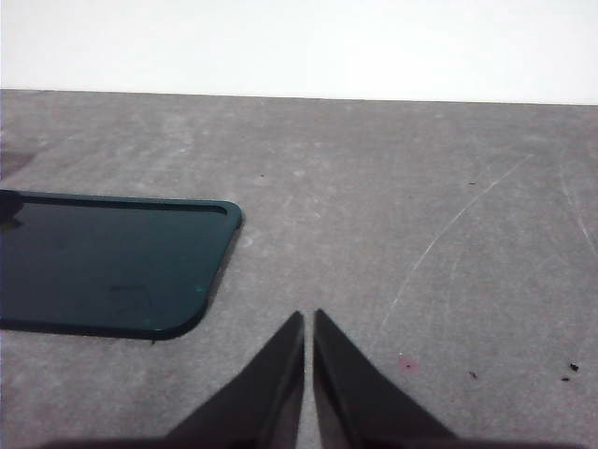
Q: The surface at x=252, y=78 or the surface at x=297, y=354, which one's closer?
Options: the surface at x=252, y=78 | the surface at x=297, y=354
A: the surface at x=297, y=354
Q: The surface at x=372, y=148 or the surface at x=389, y=36, which one's closer?
Options: the surface at x=372, y=148 | the surface at x=389, y=36
A: the surface at x=372, y=148
Q: The surface at x=249, y=300 or the surface at x=391, y=162, which one's closer?
Options: the surface at x=391, y=162 | the surface at x=249, y=300
A: the surface at x=249, y=300
